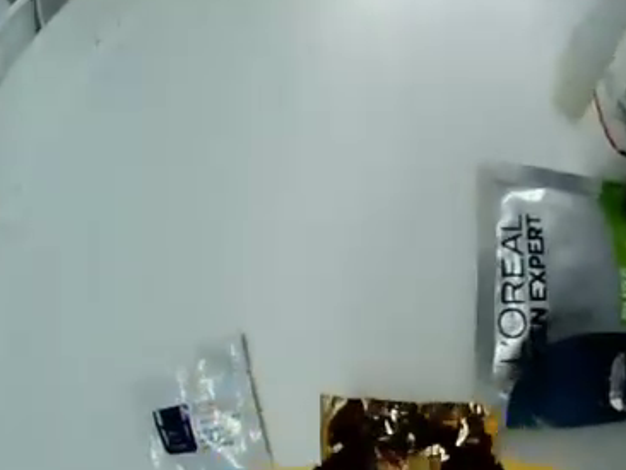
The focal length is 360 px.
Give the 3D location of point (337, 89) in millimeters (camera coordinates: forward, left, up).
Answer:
(193, -10, 82)

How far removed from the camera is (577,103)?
15.1 centimetres

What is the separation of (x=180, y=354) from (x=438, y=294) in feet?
0.385

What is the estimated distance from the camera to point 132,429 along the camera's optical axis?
14.5 centimetres

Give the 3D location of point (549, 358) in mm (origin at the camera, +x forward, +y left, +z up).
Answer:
(111, -90, -45)

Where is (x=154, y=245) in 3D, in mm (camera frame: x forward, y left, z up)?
(181, 85, -2)

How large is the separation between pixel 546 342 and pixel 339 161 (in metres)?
0.122

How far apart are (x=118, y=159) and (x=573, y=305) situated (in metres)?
0.272

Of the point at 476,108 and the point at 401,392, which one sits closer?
the point at 401,392

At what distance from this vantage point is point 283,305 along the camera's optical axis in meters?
0.149

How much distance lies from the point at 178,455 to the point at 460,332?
0.447ft

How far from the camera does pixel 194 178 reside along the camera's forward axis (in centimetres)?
19.1

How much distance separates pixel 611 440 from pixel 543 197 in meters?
0.113

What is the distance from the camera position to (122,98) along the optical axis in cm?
25.5

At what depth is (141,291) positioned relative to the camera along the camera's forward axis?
0.172 metres

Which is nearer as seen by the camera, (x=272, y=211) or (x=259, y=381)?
(x=259, y=381)

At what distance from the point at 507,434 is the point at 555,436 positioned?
21 millimetres

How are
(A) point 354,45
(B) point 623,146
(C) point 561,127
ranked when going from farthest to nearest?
(A) point 354,45
(C) point 561,127
(B) point 623,146

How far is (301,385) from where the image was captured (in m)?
0.134

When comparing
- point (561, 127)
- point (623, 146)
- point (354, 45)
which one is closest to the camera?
point (623, 146)

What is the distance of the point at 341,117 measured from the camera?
0.183m

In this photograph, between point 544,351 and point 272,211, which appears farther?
point 272,211

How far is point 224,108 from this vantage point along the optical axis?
209 mm
